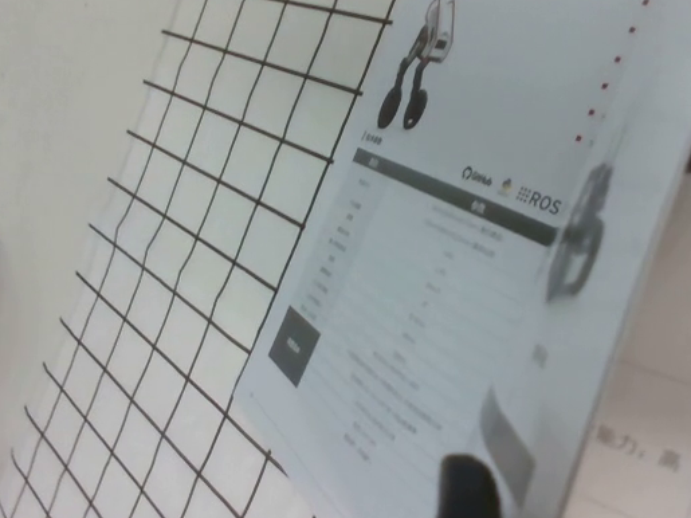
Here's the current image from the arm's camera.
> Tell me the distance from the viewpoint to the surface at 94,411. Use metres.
~0.594 metres.
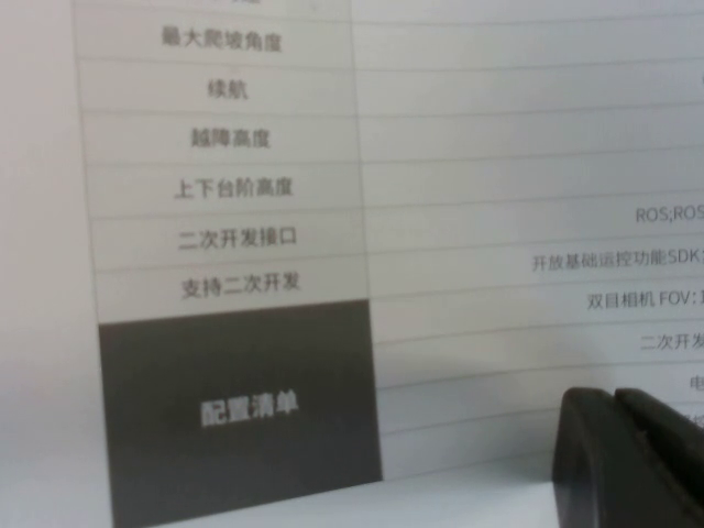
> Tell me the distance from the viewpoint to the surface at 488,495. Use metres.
~0.137 metres.
